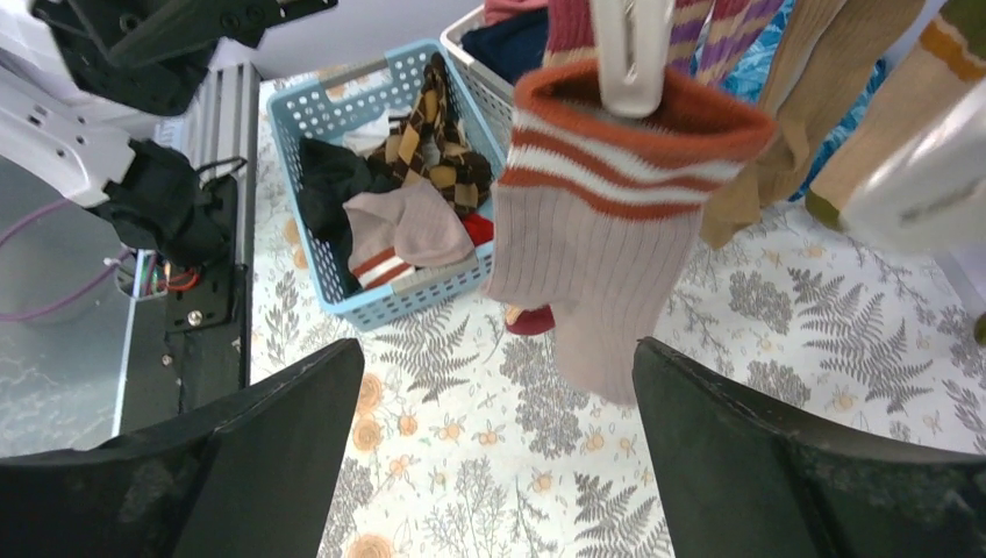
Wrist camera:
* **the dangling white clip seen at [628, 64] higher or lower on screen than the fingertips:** higher
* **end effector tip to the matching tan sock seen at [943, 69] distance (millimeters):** 381
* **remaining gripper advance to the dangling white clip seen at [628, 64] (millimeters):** 44
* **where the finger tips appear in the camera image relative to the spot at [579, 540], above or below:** above
